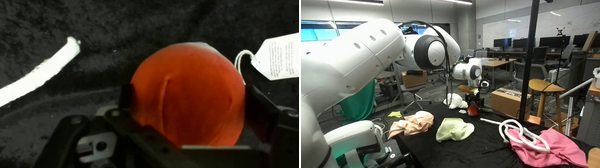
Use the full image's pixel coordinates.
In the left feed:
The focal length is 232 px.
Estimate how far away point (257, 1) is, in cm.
17.8
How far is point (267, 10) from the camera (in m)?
0.179
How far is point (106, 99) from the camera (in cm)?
20.0
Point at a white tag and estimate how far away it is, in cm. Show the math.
Location: (288, 54)
Endpoints: (282, 36), (290, 77)
Span in pixels = √((290 - 282)² + (77 - 36)²) = 42 px
Physical span ≈ 3.4 cm
Distance from the camera = focal length × physical span / span in pixels = 232 × 3.4 / 42 = 18.8 cm
